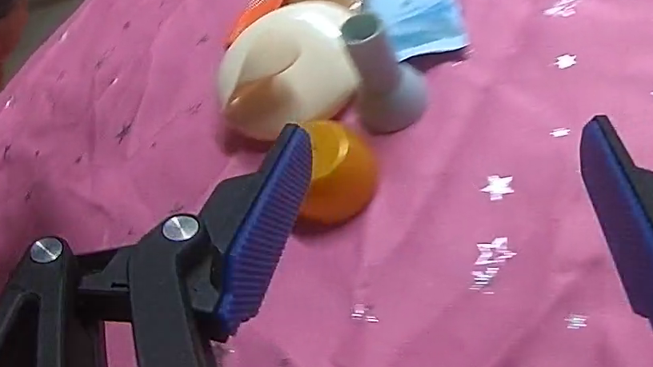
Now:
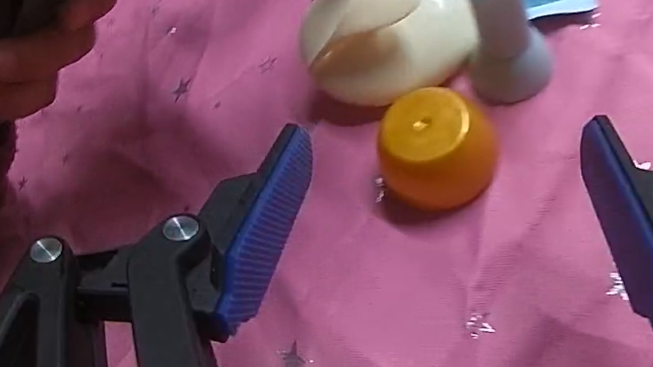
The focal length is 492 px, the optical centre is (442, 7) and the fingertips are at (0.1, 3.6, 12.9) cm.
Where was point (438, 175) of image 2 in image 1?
[324, 194]
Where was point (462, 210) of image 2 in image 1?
[348, 222]
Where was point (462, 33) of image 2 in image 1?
[344, 75]
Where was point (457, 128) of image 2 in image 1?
[335, 154]
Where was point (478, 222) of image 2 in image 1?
[362, 232]
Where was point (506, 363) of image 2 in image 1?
[390, 348]
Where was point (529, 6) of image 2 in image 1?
[400, 49]
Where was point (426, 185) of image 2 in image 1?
[316, 202]
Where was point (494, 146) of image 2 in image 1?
[374, 169]
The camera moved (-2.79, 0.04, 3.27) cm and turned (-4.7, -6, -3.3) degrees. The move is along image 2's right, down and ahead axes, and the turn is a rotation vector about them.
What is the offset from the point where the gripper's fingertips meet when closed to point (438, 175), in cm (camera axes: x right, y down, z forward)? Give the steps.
Match in image 1: (324, 194)
Lens distortion: too large to triangulate
Depth by eye: about 14.7 cm
Right of the camera: about -0.1 cm
Down from the camera: about 5.2 cm
Offset = (right, down, depth) - fingertips = (-0.1, 5.2, 14.7) - (0.1, 3.6, 12.9) = (-0.2, 1.6, 1.8) cm
Between the fingers? no
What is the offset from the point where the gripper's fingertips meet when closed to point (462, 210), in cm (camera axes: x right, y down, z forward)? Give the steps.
Match in image 1: (348, 222)
Lens distortion: too large to triangulate
Depth by eye: about 15.3 cm
Right of the camera: about 0.7 cm
Down from the camera: about 6.7 cm
Offset = (right, down, depth) - fingertips = (0.7, 6.7, 15.3) - (0.1, 3.6, 12.9) = (0.6, 3.1, 2.4) cm
Between the fingers? no
